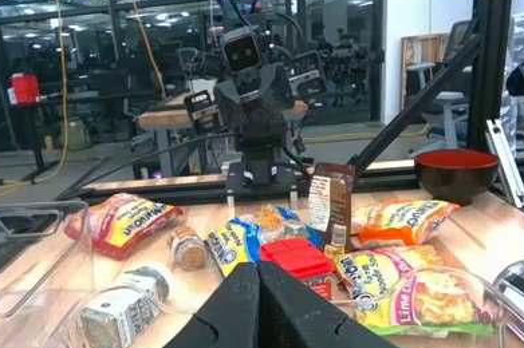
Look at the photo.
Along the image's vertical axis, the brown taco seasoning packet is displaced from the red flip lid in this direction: up.
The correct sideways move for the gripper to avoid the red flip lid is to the left.
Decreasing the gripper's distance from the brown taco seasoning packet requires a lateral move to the right.
